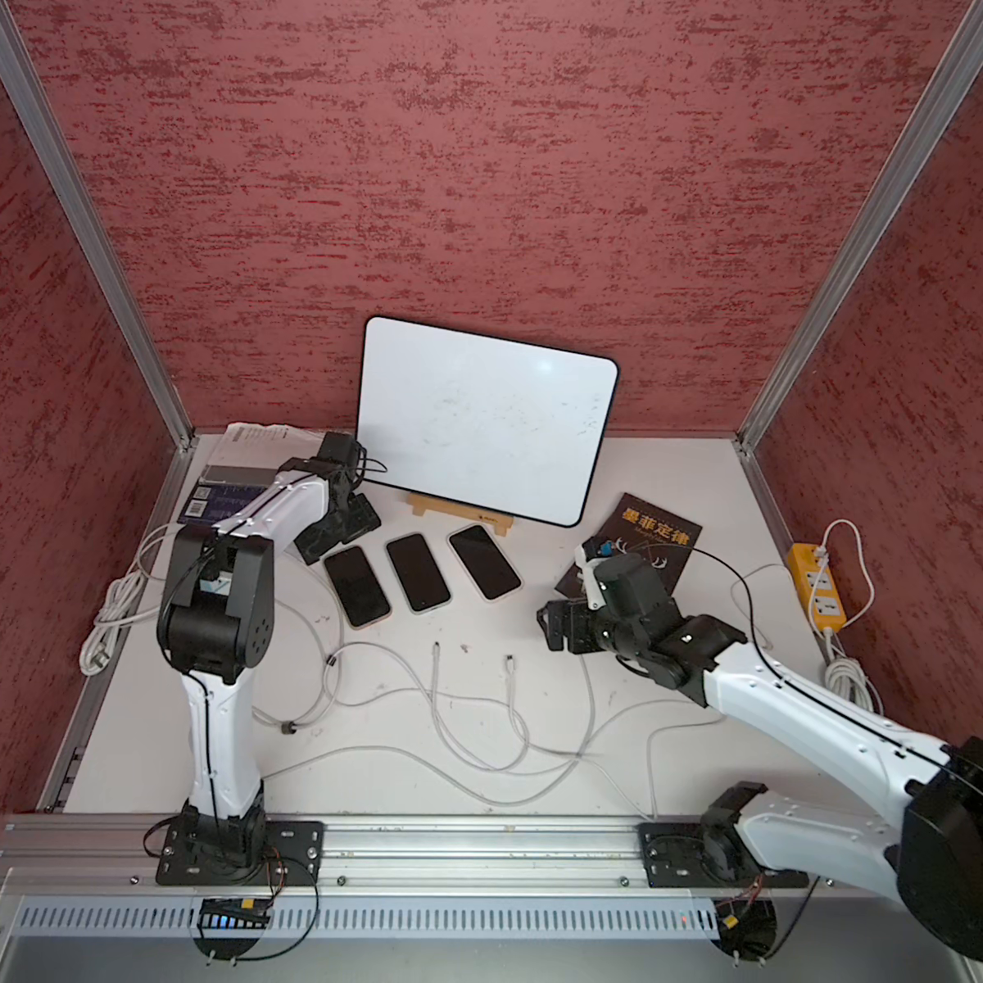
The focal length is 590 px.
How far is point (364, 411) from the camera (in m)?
1.037
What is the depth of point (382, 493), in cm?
108.7
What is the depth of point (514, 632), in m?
0.971
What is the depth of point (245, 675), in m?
0.578
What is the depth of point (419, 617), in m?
0.968
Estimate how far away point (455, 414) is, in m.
0.996
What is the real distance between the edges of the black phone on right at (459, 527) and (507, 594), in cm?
15.0
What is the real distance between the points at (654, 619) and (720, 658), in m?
0.082
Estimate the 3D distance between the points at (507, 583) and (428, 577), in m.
0.134
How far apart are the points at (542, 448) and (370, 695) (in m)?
0.471
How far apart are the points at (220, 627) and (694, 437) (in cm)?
106.3
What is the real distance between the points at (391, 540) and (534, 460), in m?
0.291
